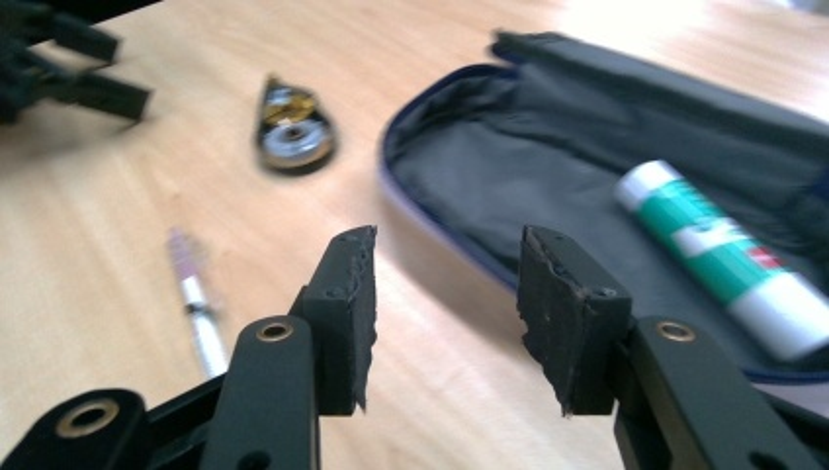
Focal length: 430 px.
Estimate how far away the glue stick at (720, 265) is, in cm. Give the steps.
Real size ≈ 2.7 cm
Opposite edges: (701, 285), (750, 237)
Apparent size = √((750 - 701)² + (285 - 237)²) = 69 px
Depth = focal length · real size / apparent size = 430 · 2.7 / 69 = 16.8 cm
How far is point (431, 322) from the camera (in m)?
0.189
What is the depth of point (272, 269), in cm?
21.0
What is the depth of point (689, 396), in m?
0.056
